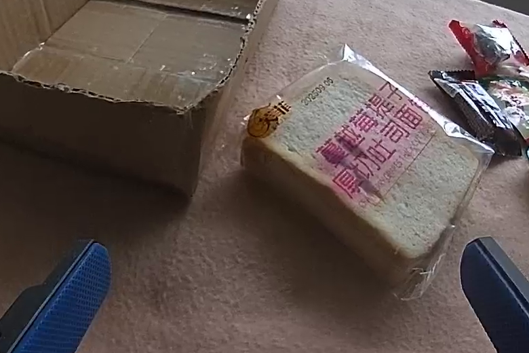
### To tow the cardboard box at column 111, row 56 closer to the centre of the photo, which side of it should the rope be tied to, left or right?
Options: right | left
right

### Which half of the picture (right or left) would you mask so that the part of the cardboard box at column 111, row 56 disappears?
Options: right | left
left

